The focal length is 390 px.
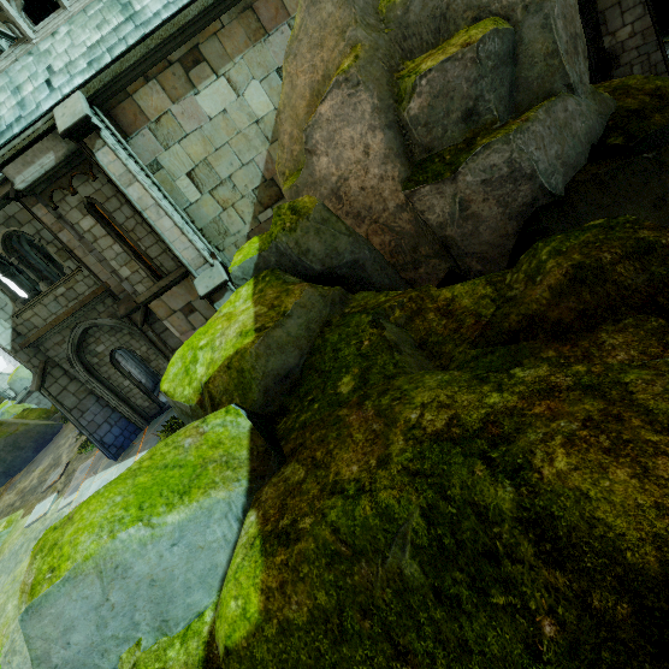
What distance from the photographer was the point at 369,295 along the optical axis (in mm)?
5481

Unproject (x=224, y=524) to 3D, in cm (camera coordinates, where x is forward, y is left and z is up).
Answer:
(308, 87, -148)

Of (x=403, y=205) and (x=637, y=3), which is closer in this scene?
(x=403, y=205)

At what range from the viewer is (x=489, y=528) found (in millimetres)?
1905

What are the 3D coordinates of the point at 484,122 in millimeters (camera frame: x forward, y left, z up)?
(6084, -2405, 3430)

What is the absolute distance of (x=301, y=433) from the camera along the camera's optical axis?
362 centimetres

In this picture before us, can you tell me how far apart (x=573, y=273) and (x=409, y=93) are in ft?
14.9

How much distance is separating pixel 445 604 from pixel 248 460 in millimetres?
1918

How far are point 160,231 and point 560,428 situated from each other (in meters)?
9.17

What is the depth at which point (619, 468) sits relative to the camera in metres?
1.74

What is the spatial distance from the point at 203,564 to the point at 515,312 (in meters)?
3.32

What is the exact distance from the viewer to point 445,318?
4247mm

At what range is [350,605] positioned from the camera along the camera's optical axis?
207 cm

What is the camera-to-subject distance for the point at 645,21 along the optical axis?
36.0 feet

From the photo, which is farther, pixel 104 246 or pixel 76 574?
pixel 104 246

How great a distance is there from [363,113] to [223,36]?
441 centimetres

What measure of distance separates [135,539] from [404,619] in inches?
80.7

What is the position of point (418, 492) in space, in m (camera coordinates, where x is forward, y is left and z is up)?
(2.16, -0.46, -0.86)

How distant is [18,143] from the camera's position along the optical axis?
26.1 feet

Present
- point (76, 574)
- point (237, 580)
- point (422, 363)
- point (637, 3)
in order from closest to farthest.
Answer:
point (237, 580), point (76, 574), point (422, 363), point (637, 3)

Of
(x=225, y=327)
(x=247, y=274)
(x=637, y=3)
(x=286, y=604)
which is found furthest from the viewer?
(x=637, y=3)

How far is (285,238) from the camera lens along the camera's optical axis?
20.3 feet
